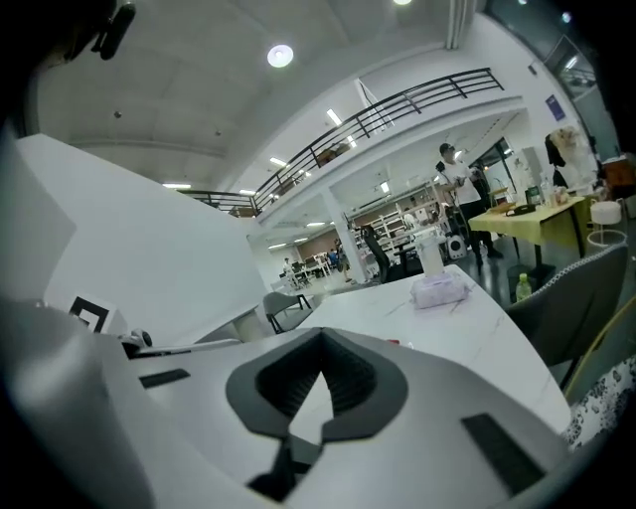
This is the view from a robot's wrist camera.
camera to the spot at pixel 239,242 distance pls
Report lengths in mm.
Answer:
2141
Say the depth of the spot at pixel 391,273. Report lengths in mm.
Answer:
1737
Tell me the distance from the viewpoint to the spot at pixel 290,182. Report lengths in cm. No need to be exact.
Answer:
406
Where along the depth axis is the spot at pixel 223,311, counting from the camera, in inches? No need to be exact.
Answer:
59
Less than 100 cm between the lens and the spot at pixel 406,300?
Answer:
Yep.
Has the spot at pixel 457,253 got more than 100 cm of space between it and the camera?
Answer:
Yep.
